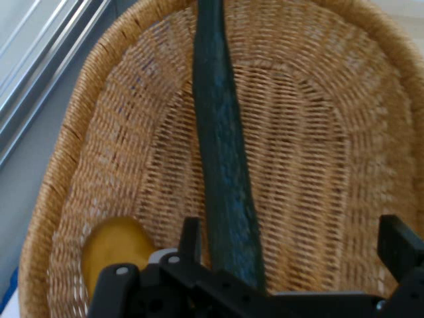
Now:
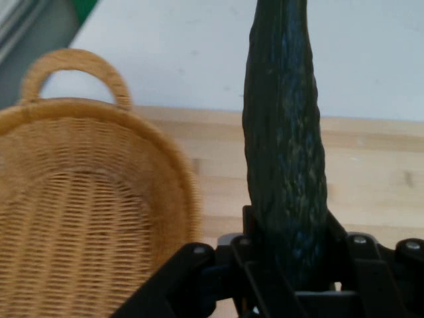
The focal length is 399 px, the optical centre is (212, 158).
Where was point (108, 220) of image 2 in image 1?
[292, 126]
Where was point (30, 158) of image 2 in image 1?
hidden
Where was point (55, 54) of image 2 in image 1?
out of view
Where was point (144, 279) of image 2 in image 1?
[338, 198]
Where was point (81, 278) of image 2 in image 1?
[263, 188]
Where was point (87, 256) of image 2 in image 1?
[269, 163]
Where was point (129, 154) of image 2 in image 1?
[322, 46]
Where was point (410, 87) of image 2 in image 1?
out of view
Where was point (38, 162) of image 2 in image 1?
hidden
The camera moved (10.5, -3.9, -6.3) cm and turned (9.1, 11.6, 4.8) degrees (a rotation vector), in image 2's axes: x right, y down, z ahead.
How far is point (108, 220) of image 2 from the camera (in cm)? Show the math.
Match in image 1: (292, 126)
Lens distortion: small
With the camera's turn undone = (292, 126) rotated by (-9.1, -11.6, -4.8) degrees = (210, 187)
Disparity in x = 210 - 108 = 102 px
Pixels from centre = 210 - 212 = -2 px
Depth = (focal length * move right - pixels from centre * move ahead) / disparity = (399 * 10.5 - (-2) * (-6.3)) / 102 = (4189.5 - 12.6) / 102 = 4176.9 / 102 = 40.9 cm
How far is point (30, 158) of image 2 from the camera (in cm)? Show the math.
Match in image 1: hidden, so can't triangulate
Depth by eye ~ 42.7 cm
